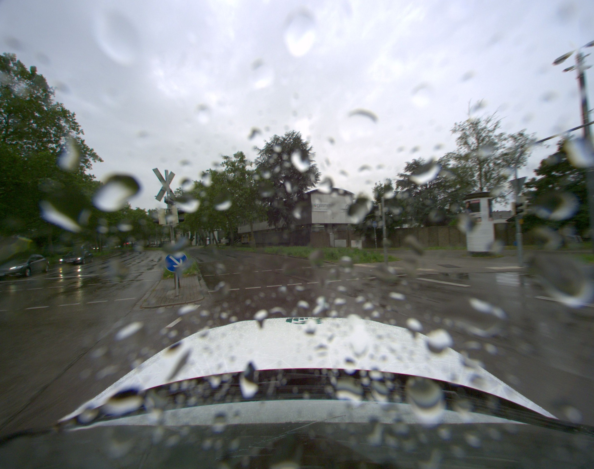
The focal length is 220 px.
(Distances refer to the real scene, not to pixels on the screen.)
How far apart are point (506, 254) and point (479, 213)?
333 cm

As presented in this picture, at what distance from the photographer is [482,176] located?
20.7 metres

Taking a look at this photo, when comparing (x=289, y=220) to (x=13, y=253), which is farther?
(x=13, y=253)

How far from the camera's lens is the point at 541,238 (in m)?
21.5

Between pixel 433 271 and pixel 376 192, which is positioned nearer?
pixel 433 271

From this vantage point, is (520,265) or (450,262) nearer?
(520,265)

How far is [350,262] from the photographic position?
12499mm

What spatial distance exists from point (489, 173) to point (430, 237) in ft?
26.6

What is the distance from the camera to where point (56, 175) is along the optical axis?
760 inches

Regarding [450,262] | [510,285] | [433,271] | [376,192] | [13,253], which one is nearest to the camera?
[510,285]

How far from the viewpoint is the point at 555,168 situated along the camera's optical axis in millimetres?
17084

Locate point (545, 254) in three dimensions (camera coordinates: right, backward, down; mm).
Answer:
(15141, -13771, 1320)

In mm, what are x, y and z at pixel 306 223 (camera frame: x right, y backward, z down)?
(797, -36695, -1651)

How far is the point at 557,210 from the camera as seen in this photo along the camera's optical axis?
16.5 meters

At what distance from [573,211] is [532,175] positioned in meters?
4.77

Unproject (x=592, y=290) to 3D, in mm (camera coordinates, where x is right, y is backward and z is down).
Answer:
(7162, -5453, 1382)

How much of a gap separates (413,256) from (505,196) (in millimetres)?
11522

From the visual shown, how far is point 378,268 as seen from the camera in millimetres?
10246

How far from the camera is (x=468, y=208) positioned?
1513cm

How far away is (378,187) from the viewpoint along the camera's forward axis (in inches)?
1013

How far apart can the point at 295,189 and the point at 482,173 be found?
2093 cm

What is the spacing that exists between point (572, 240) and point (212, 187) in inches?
1800

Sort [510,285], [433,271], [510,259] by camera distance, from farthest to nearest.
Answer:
[510,259]
[433,271]
[510,285]
